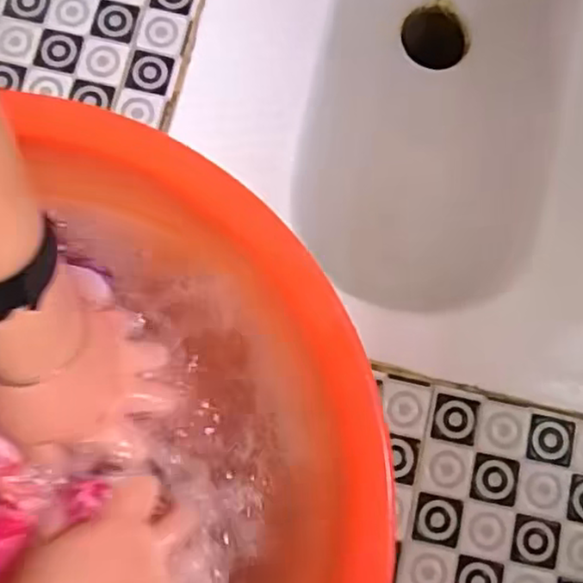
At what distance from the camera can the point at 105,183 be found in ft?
1.358

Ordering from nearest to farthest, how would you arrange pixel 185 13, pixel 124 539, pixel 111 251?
pixel 124 539, pixel 111 251, pixel 185 13

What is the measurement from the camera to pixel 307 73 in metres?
0.618

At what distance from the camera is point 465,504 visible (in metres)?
0.473

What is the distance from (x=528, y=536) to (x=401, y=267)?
11.32 inches

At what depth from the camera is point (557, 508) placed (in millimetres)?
470

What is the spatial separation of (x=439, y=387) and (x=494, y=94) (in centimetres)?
32.4

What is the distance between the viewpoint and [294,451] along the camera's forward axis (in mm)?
419

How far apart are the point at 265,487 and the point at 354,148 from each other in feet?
1.198

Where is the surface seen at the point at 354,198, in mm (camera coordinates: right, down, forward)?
(66, -96, 665)

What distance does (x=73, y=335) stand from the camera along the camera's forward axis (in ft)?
1.236

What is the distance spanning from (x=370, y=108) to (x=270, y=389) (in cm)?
34.9

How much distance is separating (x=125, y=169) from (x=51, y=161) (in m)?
0.046

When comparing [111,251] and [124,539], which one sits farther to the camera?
[111,251]

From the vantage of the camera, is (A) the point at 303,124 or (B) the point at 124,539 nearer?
(B) the point at 124,539

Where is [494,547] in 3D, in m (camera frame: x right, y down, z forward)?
(0.148, 0.184, 0.467)

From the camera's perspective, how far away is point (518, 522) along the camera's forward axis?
18.49 inches

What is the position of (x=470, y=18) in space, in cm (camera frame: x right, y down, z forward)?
(19.3, -29.3, 68.1)

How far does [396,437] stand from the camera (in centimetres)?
48.3

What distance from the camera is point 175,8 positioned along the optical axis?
1.783 feet

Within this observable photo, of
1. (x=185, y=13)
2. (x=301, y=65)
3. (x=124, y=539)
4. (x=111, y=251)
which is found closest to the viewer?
(x=124, y=539)

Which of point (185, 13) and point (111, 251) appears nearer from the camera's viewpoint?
point (111, 251)

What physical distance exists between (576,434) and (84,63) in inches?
18.87
